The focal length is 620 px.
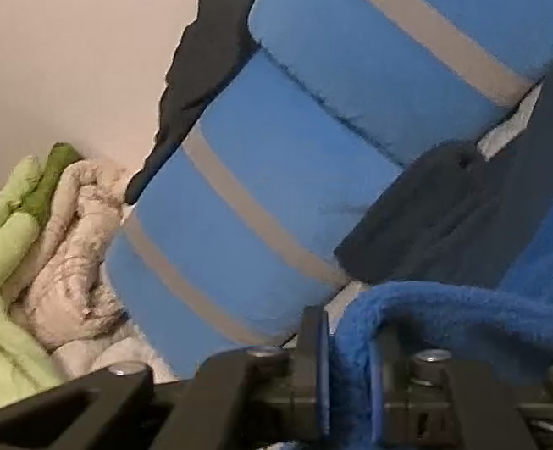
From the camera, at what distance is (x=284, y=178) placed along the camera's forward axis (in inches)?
33.65

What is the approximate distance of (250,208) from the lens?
89.6 cm

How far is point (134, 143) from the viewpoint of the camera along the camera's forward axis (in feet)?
4.54

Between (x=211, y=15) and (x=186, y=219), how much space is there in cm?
30.9

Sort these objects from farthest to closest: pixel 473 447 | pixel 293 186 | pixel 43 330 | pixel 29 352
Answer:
pixel 43 330
pixel 29 352
pixel 293 186
pixel 473 447

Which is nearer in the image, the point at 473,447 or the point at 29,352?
the point at 473,447

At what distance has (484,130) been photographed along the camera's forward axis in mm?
714

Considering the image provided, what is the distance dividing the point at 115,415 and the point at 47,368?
3.358 ft

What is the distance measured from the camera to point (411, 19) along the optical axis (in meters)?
0.66

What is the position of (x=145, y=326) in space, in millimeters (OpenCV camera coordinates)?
(-234, 182, 1097)

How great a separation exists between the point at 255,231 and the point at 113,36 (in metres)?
0.57

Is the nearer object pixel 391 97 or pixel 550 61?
pixel 550 61

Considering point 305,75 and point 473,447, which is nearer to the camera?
point 473,447

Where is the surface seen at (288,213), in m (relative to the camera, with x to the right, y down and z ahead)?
(0.016, -0.016, 0.870)

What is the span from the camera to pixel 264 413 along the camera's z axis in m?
0.10

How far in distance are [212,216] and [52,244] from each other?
470 millimetres

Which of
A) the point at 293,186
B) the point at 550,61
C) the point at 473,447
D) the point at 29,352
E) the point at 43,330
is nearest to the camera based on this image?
the point at 473,447

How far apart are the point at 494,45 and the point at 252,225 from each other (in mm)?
431

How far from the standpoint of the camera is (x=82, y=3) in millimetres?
1169

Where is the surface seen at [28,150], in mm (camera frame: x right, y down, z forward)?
(-624, -175, 1486)

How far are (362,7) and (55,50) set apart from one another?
2.711ft

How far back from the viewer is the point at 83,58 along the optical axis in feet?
4.13

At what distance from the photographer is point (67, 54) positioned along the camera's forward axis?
1.26 meters
